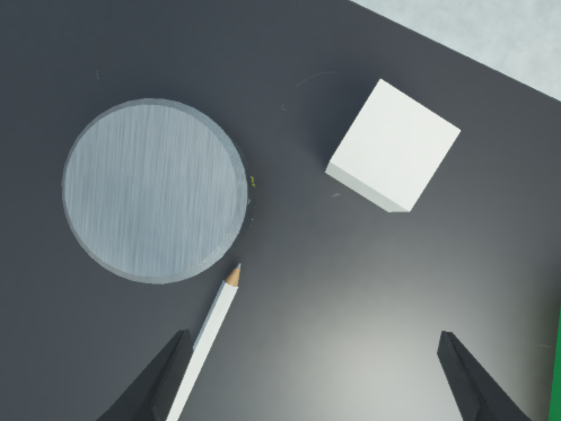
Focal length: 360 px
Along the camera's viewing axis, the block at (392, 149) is 15.3 cm out.
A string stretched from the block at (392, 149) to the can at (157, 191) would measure 10.6 cm.
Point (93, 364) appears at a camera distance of 20.5 cm.
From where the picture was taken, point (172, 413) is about 19.3 cm away.
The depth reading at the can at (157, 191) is 16.7 cm.
